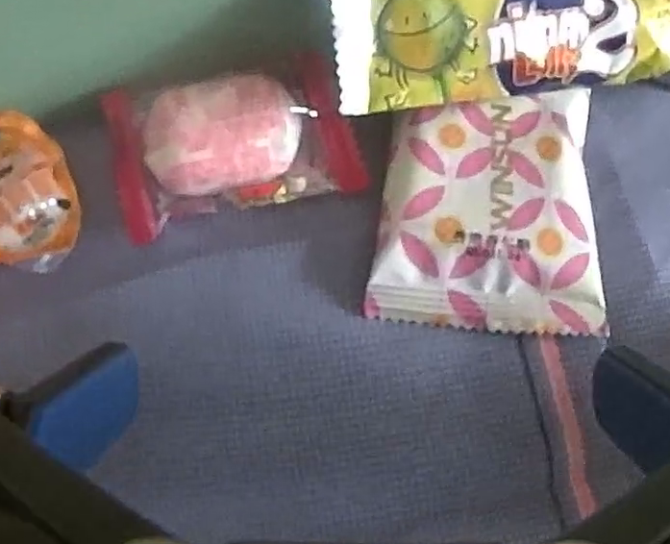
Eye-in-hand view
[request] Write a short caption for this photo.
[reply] A gripper with blue pads reaches over a blue-grey cloth with several colourful wrapped treats on it.
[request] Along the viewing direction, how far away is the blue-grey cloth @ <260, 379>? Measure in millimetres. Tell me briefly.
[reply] 169 mm or so.
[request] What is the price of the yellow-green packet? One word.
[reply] Unknown
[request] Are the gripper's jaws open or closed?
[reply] Open
